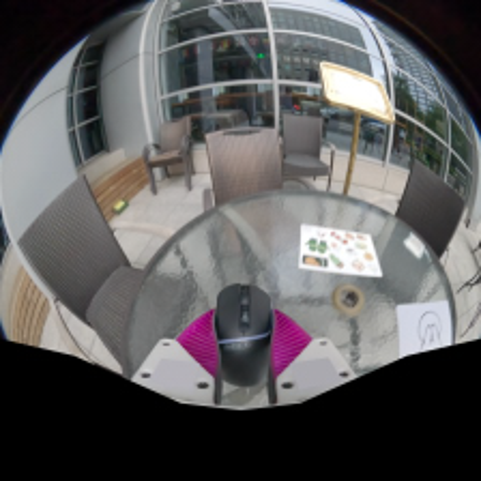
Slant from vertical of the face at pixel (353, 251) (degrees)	90 degrees
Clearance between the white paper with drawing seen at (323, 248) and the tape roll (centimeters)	3.4 cm
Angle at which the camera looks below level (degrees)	42 degrees
